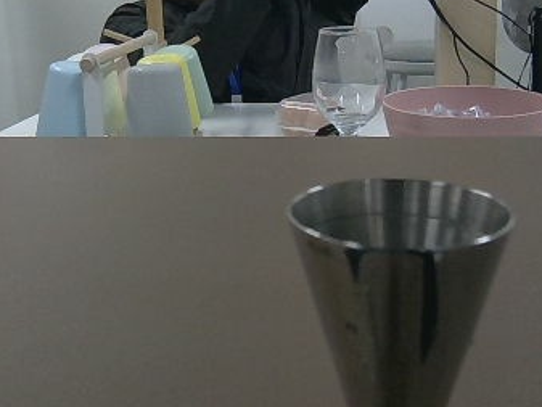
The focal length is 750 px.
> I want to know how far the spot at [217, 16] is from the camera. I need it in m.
approximately 1.222 meters
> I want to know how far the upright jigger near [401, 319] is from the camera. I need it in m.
approximately 0.148 meters
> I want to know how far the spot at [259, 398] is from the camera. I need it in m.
approximately 0.304 meters
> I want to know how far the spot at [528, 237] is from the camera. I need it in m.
approximately 0.452 meters
